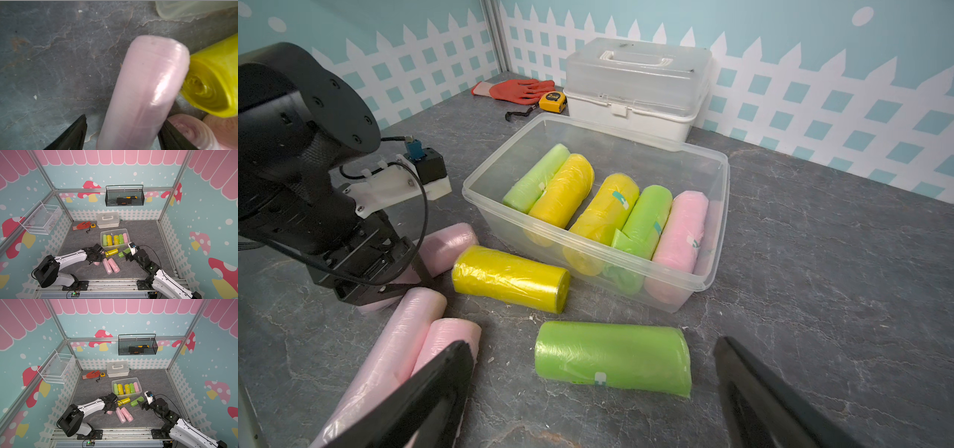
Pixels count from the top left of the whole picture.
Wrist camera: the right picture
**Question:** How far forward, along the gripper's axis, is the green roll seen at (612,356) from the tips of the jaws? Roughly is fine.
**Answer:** Approx. 9 cm

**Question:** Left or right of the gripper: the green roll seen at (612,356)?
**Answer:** Right

